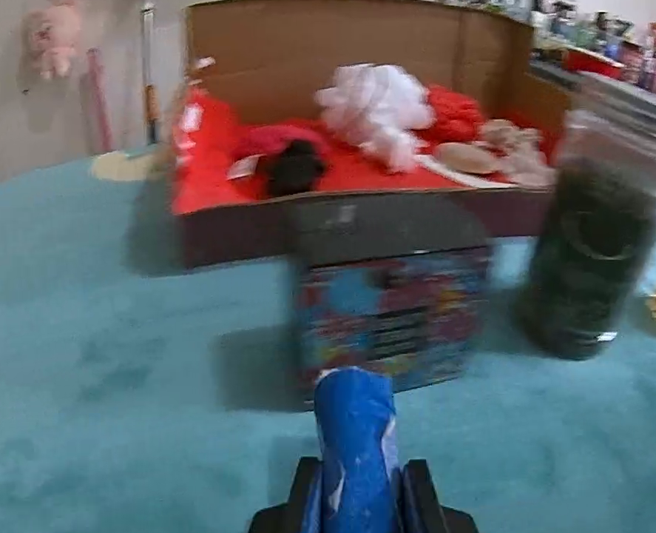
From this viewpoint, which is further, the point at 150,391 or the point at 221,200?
the point at 221,200

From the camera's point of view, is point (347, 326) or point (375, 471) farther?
point (347, 326)

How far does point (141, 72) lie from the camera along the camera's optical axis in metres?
1.141

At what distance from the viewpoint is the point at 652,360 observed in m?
0.193

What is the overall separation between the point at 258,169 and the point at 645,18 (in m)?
1.846

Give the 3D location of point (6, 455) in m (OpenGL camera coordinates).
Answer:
(-0.136, -0.069, -0.141)

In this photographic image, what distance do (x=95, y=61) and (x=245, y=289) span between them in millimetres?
1195

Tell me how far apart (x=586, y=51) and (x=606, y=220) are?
1172 mm

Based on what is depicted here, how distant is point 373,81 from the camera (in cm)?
36.7

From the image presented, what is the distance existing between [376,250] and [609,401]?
133mm

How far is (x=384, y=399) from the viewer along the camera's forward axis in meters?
0.124

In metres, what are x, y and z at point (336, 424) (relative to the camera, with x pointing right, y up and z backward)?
(0.002, -0.042, -0.117)

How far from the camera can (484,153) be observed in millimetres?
382

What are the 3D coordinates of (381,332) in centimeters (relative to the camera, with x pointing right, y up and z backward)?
(1.8, -2.2, -15.3)

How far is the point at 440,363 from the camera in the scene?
0.173m

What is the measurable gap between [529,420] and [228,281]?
6.37 inches

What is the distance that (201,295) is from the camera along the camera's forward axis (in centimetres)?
22.6

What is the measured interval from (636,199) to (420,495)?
14.1 cm

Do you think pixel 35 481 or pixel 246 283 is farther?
pixel 246 283

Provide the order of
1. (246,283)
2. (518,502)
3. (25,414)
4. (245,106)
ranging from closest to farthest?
(518,502) → (25,414) → (246,283) → (245,106)

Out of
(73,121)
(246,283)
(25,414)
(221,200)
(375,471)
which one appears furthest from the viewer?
(73,121)

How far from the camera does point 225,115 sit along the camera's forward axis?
0.408 m

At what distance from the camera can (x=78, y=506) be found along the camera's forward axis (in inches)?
5.00
